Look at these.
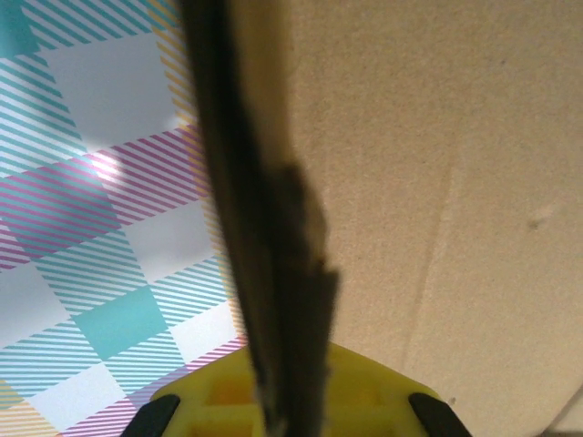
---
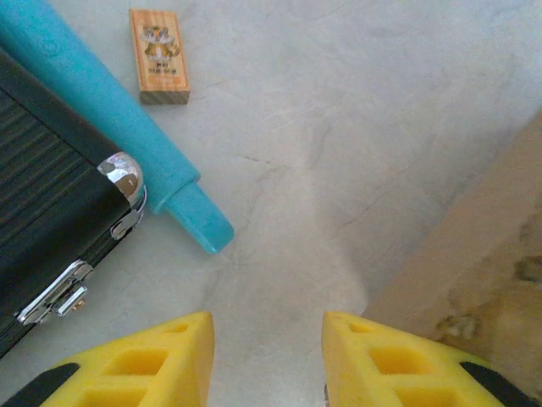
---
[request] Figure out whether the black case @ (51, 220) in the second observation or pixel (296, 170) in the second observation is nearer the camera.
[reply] The black case @ (51, 220) in the second observation.
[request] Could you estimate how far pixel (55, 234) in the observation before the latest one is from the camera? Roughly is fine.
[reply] 14 in.
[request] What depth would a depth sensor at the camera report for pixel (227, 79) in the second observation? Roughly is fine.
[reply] 9 in.
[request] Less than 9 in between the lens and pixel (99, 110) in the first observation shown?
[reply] No.
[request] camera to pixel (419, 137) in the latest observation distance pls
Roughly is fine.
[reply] 11 in.
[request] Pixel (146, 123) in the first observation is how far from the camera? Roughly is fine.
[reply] 13 in.
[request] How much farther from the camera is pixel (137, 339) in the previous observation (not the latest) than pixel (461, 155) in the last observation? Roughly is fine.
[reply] 7 in.
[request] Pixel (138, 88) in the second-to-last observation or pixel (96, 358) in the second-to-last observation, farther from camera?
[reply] Pixel (96, 358) in the second-to-last observation.
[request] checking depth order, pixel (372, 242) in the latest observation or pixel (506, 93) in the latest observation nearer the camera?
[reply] Pixel (372, 242) in the latest observation.
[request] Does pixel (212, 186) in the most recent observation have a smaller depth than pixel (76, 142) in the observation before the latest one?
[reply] Yes.
